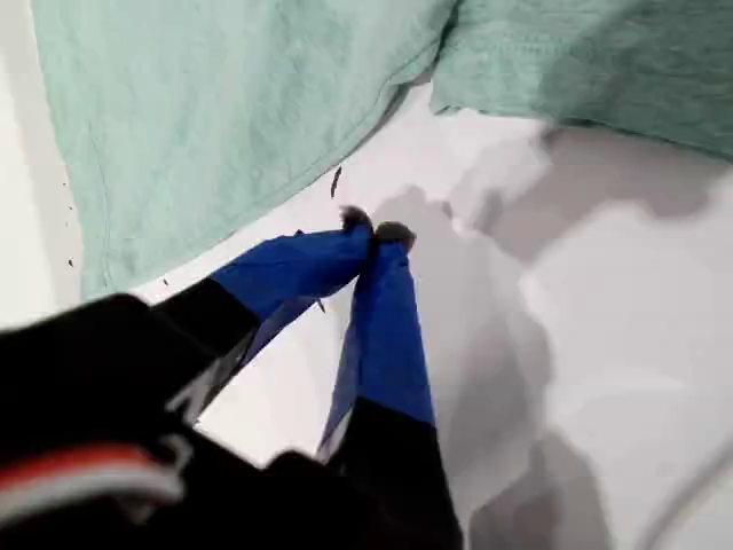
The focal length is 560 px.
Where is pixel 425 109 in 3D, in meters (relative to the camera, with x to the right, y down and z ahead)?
(0.022, -0.058, 0.196)

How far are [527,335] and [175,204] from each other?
16.7cm

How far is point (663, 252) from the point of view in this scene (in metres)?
0.163

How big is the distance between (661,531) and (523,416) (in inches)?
1.93

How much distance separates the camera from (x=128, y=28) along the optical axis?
0.862ft

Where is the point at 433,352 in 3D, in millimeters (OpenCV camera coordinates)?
(25, 28, 201)

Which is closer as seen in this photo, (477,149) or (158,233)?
(477,149)

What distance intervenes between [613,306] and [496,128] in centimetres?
6.7

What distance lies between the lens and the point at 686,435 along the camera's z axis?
0.533 ft

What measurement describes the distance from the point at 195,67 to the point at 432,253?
13.5 centimetres

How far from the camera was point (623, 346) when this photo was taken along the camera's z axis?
0.555 feet

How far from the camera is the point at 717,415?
15.8 cm

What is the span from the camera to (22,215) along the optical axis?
12.37 inches

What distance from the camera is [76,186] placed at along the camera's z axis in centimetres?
29.1

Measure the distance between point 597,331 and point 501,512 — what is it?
0.071 meters

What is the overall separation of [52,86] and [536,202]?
255 millimetres

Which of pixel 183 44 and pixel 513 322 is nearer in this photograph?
pixel 513 322

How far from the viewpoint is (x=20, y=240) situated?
0.317 m

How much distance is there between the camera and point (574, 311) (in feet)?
0.577

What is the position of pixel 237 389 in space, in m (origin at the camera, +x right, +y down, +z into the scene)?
(-0.055, 0.050, 0.249)

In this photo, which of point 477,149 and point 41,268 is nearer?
point 477,149
